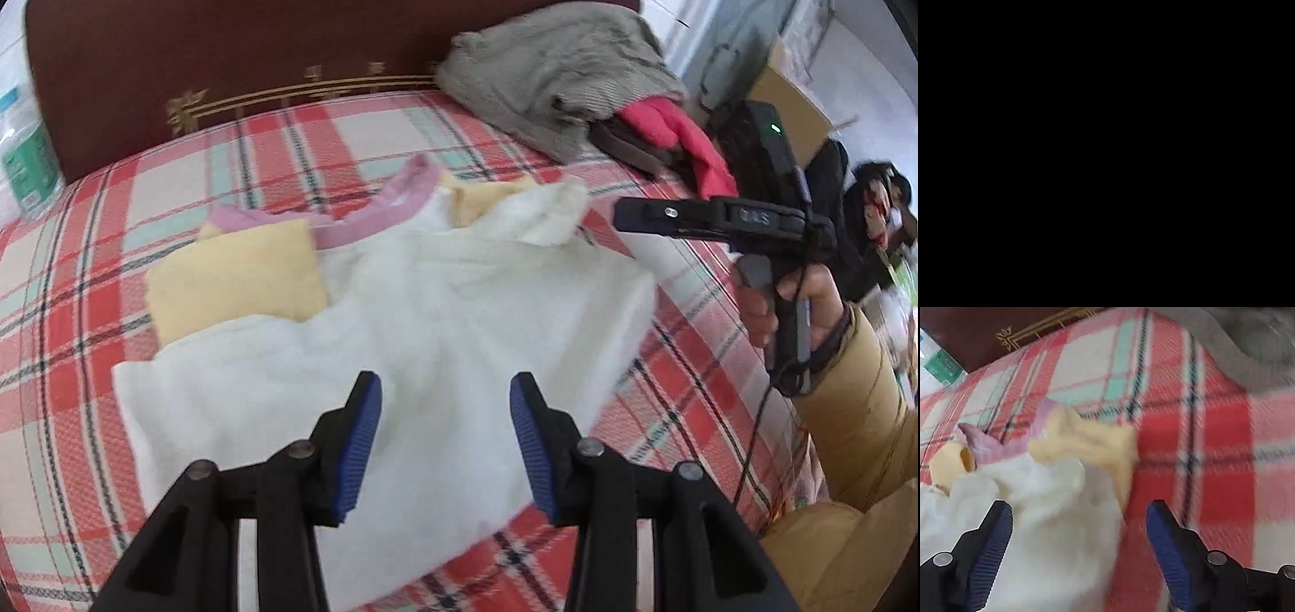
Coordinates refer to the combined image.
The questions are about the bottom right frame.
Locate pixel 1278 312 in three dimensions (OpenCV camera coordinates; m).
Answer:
(0.104, -0.082, 0.120)

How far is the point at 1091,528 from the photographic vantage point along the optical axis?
0.515 ft

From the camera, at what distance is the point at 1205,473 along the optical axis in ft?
0.530

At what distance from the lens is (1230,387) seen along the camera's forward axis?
17.7 centimetres

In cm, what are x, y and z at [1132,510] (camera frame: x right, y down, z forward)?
(1.6, 3.4, 17.7)

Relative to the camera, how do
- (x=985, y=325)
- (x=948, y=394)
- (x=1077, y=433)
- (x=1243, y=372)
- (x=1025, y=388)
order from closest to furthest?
(x=1243, y=372) → (x=1077, y=433) → (x=1025, y=388) → (x=985, y=325) → (x=948, y=394)

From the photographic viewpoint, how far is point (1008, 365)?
390 mm

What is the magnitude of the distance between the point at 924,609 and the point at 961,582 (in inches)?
0.63

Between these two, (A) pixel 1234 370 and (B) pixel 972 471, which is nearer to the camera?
(A) pixel 1234 370

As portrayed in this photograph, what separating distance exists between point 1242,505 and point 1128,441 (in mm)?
88

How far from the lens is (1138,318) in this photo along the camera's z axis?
0.880ft

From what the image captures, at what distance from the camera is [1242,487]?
0.475 ft

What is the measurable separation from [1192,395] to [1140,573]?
129mm

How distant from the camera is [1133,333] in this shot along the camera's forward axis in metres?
0.260

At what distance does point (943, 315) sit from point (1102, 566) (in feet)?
1.619

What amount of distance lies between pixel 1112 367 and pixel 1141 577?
0.616 feet

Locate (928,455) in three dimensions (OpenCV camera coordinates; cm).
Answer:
(-31.0, 0.0, 40.3)

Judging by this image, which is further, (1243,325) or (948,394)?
(948,394)

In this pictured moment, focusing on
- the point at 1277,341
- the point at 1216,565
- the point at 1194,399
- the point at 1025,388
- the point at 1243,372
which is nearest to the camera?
the point at 1216,565

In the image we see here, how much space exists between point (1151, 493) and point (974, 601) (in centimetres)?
13.0

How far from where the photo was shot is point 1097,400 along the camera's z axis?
24.3cm

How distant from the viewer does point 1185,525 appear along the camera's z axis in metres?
0.154
